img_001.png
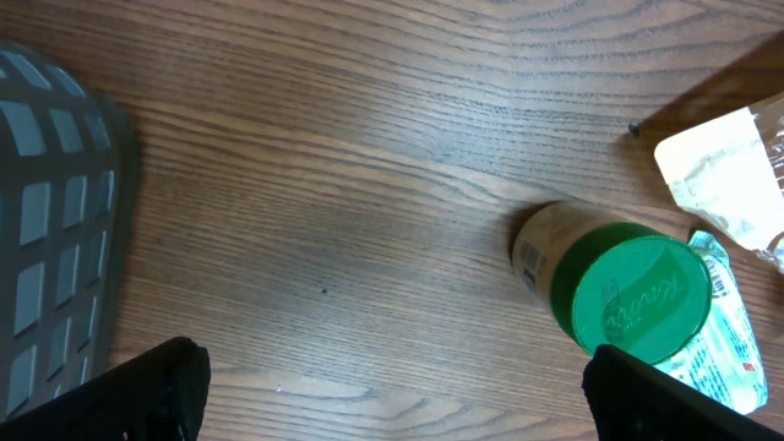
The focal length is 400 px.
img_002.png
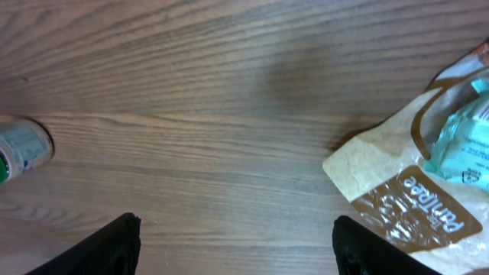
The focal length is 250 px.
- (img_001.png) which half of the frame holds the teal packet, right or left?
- Right
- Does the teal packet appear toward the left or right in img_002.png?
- Right
